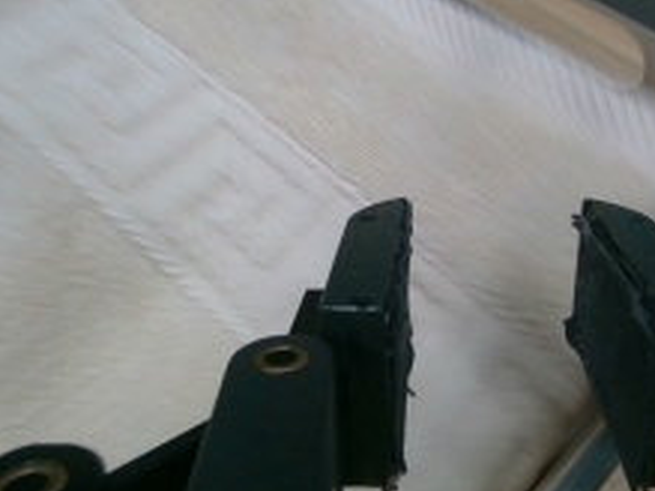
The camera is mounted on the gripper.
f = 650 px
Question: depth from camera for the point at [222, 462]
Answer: Approx. 5.7 centimeters

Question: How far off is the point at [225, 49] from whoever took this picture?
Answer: Approx. 20.6 centimeters

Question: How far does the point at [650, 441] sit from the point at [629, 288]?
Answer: Approx. 1.9 centimeters

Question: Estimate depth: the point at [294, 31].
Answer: Approx. 20.4 centimeters

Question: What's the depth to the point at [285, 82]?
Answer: Approx. 20.3 centimeters

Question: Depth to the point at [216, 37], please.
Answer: Approx. 20.6 centimeters

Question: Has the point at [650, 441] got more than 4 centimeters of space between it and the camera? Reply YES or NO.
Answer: YES

